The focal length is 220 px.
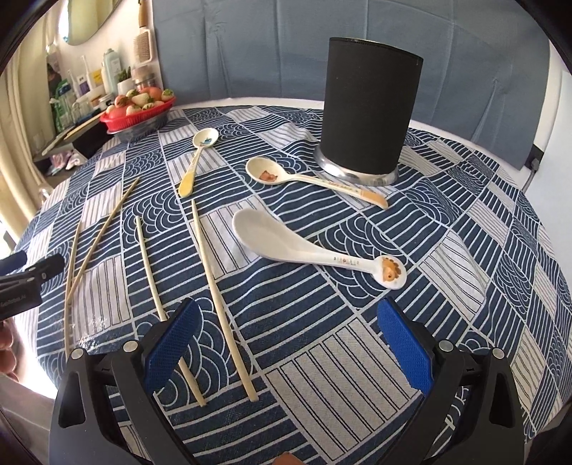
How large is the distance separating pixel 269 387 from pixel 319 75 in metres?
0.570

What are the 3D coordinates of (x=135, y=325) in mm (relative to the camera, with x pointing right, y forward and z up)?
(-111, 126, -65)

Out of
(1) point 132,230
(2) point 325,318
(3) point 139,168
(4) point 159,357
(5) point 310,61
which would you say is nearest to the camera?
(4) point 159,357

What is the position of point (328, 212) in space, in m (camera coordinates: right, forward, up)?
(0.041, 0.204, 0.025)

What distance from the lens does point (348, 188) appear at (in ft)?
0.696

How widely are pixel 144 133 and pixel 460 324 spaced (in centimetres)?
56.1

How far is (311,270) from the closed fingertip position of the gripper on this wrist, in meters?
0.040

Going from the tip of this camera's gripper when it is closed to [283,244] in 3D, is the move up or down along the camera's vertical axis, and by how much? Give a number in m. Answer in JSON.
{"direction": "up", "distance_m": 0.032}

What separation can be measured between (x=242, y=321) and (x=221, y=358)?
0.029 m

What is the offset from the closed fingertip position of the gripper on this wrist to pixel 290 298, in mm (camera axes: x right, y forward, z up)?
(3, 18, -5)

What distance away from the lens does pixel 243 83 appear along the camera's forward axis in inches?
18.25

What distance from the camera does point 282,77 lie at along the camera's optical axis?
0.436 meters

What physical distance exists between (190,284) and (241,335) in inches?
2.21

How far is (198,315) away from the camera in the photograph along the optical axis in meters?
0.107

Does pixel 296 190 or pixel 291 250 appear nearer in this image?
pixel 291 250

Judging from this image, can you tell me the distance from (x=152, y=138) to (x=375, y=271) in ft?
1.437

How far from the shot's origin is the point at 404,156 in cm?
29.0

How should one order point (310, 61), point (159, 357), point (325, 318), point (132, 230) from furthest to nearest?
point (310, 61) > point (132, 230) > point (325, 318) > point (159, 357)

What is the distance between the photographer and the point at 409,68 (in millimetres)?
137

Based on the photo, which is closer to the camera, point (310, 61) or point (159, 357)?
point (159, 357)

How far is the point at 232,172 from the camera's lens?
248mm

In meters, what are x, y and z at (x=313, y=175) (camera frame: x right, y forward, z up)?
(0.031, 0.236, 0.069)

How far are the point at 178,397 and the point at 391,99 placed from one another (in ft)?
0.972

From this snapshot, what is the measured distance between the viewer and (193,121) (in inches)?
15.34

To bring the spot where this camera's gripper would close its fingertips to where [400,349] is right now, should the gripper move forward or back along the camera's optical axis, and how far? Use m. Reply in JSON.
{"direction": "back", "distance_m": 0.051}

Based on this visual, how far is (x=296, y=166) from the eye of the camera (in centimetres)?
24.4

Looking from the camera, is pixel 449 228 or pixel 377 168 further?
pixel 377 168
